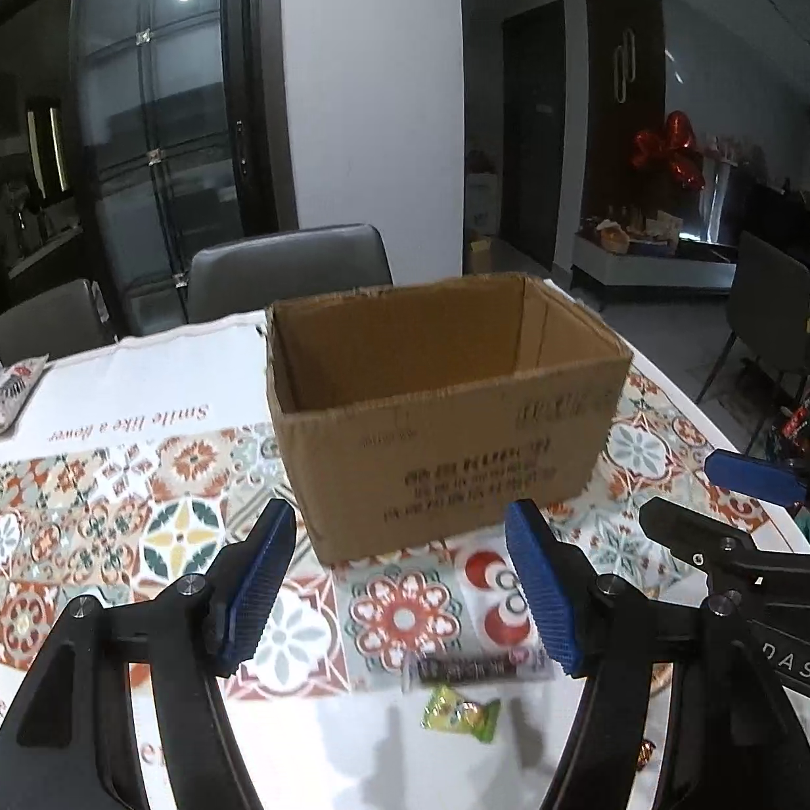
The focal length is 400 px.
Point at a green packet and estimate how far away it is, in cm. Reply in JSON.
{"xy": [450, 713], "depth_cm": 20.0}
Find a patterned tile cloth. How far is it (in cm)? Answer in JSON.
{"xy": [111, 523], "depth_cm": 31.3}
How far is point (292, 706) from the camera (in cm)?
20.4
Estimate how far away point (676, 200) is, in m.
1.996
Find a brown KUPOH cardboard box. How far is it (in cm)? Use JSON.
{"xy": [422, 408], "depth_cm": 21.0}
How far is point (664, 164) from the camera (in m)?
1.852
